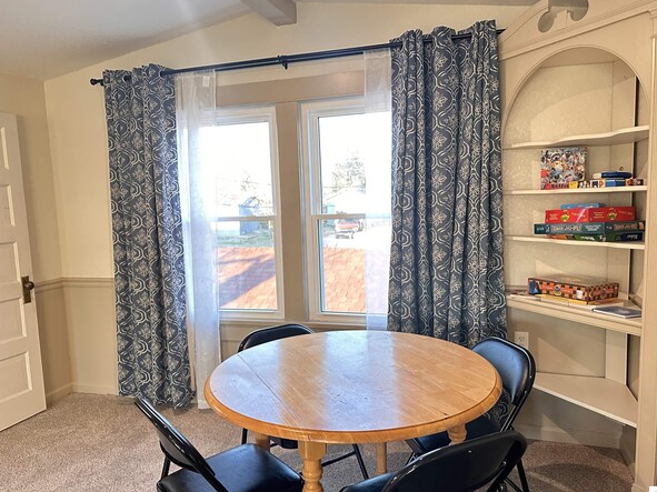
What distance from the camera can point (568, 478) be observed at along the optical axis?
7.86 feet

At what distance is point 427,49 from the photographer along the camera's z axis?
2.70m

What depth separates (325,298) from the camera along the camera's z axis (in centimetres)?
326

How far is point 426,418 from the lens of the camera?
145 cm

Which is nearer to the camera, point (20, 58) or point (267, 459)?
point (267, 459)

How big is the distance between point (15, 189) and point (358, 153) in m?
2.30

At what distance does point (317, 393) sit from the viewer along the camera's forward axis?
1661 mm

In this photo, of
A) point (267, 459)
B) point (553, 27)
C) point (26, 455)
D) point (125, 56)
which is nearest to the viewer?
point (267, 459)

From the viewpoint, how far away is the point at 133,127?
3194mm

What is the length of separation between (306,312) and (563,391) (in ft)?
5.19

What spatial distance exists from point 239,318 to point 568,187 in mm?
2204

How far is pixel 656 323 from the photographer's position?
1.95 metres

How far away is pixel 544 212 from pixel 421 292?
82cm

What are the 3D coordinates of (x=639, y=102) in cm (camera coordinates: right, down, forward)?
(154, -71, 239)

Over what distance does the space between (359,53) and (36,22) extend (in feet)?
6.04

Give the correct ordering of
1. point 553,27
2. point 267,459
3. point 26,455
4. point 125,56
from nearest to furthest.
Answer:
point 267,459 < point 553,27 < point 26,455 < point 125,56

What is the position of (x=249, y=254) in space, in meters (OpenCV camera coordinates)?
(-0.56, 0.06, 3.38)

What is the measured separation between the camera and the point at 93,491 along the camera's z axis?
2408 millimetres

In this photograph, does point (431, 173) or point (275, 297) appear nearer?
point (431, 173)

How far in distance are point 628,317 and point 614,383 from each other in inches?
25.2

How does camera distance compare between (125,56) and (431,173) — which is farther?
(125,56)

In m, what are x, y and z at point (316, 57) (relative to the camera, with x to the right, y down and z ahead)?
(-0.07, -1.15, 2.93)

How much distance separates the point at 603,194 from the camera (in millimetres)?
2575
